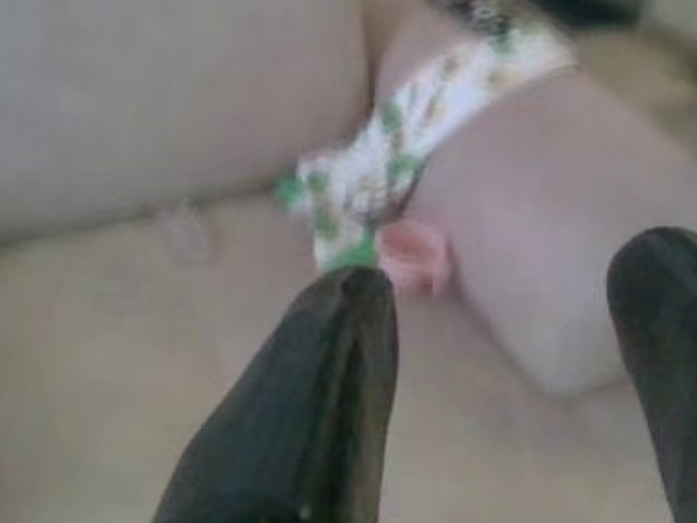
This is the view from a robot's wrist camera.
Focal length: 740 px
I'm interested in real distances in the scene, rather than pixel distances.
**How far is it from the spot at pixel (511, 55) over to the spot at pixel (142, 38)?**
41.1 cm

**Say the depth of the spot at pixel (466, 28).**
88.3 cm

**I'd like to know which is nearer the camera: the spot at pixel (368, 49) or the spot at pixel (142, 38).**
the spot at pixel (142, 38)

**What is the distance between the camera and the spot at pixel (511, 55)?**
82.8 cm

**Range to the spot at pixel (343, 216)?**
84.7 cm

**What is the Euclidean distance between the spot at pixel (368, 49) and the spot at pixel (495, 66)?**
19.1 cm

